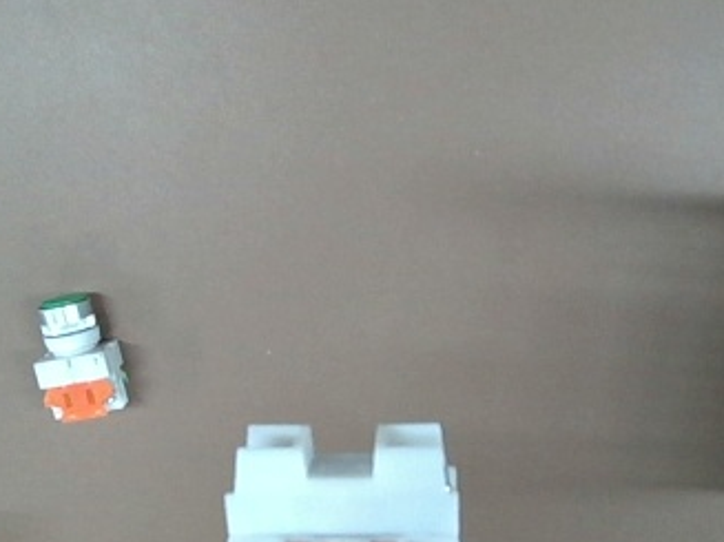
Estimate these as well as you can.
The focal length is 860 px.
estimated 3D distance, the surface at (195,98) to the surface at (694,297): 290 millimetres.
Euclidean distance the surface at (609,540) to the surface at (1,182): 396 millimetres.
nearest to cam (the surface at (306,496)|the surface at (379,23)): The surface at (306,496).
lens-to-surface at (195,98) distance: 452 millimetres.
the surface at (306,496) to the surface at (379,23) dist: 346 millimetres.
